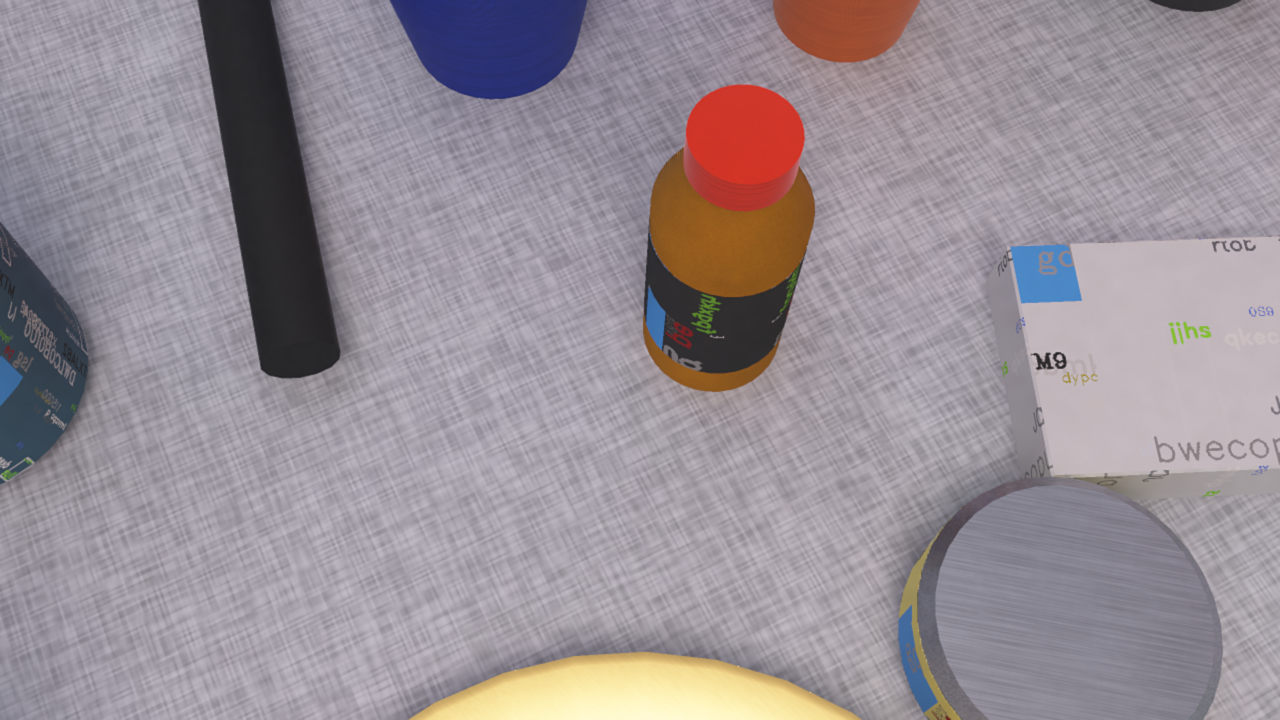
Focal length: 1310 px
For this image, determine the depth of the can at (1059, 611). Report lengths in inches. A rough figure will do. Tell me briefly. Somewhere near 14 inches.
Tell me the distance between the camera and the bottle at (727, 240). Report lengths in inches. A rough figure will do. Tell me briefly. Estimated at 14 inches.
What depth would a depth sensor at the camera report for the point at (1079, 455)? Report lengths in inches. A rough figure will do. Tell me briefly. 15 inches or so.
